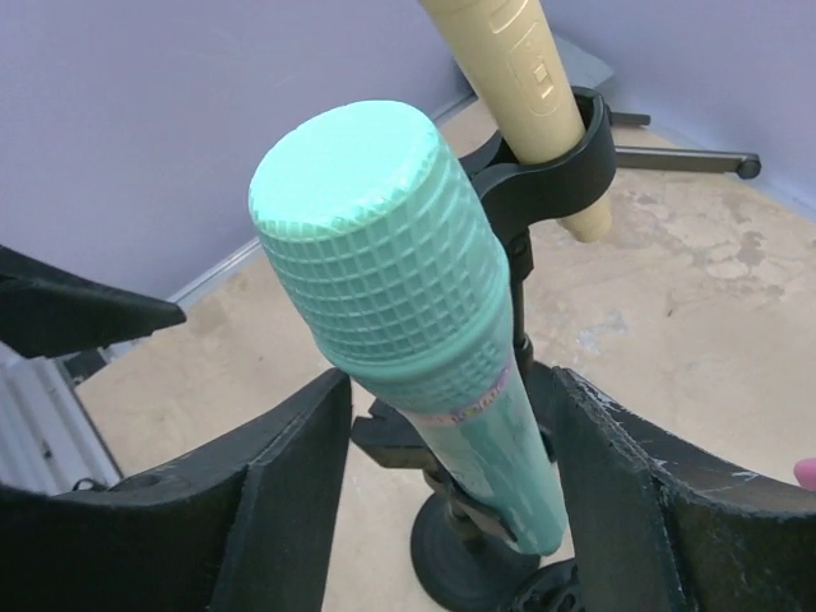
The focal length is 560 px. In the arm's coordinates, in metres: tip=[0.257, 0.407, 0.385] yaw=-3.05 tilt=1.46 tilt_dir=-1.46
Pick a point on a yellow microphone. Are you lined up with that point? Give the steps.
Yellow microphone: at (494, 31)
Where the gripper would land if lowered straight down: (447, 411)
Gap right in the picture ≈ 0.018 m
Gap up in the picture ≈ 0.110 m
Picture right, in the arm's axes = (cos(yaw), sin(yaw)) = (cos(-3.05), sin(-3.05)) = (-0.996, -0.091)
Picture up, in the arm's axes = (-sin(yaw), cos(yaw)) = (0.091, -0.996)
Move = gap right * picture right + gap up * picture up = 0.018 * (-0.996, -0.091) + 0.110 * (0.091, -0.996) = (-0.008, -0.111) m
Goal = tip + move = (0.257, 0.407) + (-0.008, -0.111) = (0.249, 0.296) m
Length of the move = sqrt((-0.008)^2 + (-0.111)^2) = 0.111 m
Lined up (within 0.02 m)? 0.111 >= 0.02, so no
